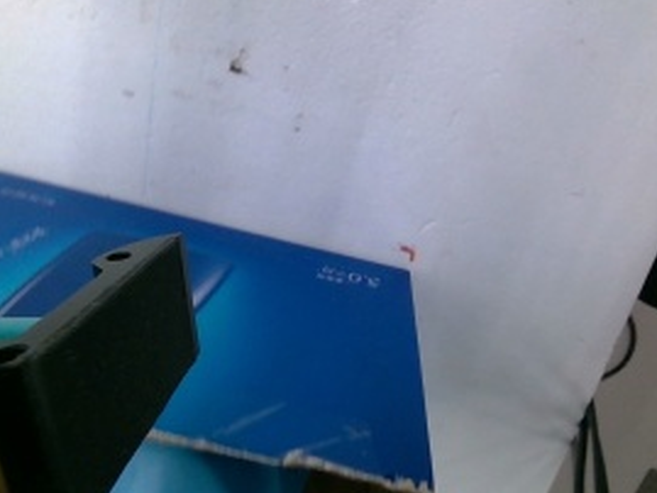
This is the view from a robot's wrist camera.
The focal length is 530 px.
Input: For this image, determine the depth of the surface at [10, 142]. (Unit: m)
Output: 0.305 m, roughly.
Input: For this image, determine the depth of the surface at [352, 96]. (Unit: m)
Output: 0.279 m, roughly.
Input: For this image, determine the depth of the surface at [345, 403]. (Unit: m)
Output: 0.188 m, roughly.
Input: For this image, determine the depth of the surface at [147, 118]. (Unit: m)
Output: 0.294 m, roughly.
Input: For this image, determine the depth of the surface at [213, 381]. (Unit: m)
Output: 0.186 m, roughly.
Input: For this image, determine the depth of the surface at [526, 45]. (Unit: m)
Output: 0.261 m, roughly.
